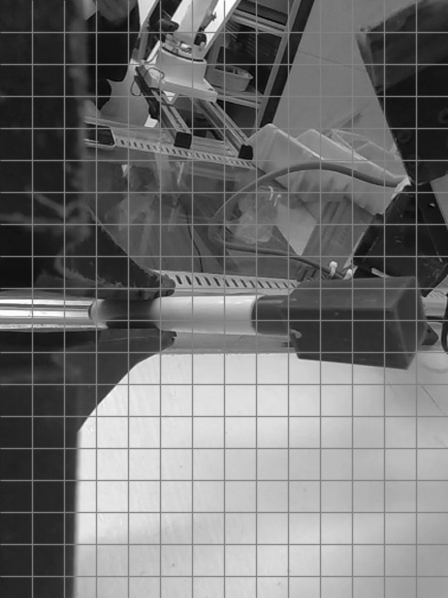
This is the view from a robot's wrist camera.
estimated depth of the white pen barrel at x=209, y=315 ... 4.2 in
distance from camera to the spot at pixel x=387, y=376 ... 17.7 in
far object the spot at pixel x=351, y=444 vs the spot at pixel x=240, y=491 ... the spot at pixel x=351, y=444
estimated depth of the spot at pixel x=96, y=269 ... 3.3 in
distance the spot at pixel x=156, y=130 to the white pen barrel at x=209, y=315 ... 31.3 in
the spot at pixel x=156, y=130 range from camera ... 32.8 in
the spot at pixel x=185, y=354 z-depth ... 15.5 in
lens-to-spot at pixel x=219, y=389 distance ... 14.5 in
